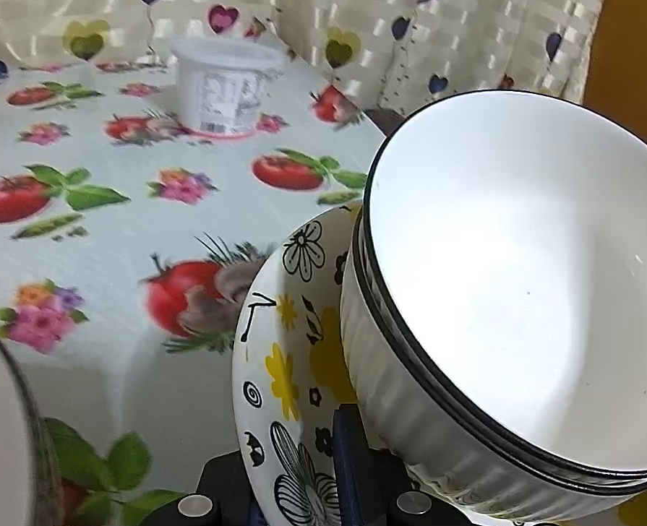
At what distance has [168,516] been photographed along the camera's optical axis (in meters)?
0.066

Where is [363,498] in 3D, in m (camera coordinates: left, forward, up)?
(-0.008, 0.076, -0.045)

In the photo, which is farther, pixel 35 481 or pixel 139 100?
pixel 139 100

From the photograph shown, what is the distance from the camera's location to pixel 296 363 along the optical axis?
110 mm

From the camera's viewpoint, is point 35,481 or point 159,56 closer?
point 35,481

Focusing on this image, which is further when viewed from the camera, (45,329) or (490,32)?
(490,32)

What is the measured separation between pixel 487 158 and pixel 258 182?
28.4cm

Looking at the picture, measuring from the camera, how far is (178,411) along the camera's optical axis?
0.666ft

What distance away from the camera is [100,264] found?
0.867ft

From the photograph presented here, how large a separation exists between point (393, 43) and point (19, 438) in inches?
31.11

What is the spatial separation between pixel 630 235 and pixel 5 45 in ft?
2.296

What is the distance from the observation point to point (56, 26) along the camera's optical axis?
0.477m

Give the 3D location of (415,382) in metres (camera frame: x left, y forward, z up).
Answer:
(-0.018, 0.081, -0.023)

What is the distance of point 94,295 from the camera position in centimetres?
24.3

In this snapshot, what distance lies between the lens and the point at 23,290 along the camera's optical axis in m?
0.228

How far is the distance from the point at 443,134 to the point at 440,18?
32.64 inches

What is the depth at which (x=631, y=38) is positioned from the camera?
69.8 centimetres

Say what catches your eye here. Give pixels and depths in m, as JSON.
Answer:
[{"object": "patterned plate", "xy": [287, 370], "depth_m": 0.106}, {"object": "white bowl", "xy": [543, 290], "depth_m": 0.139}]
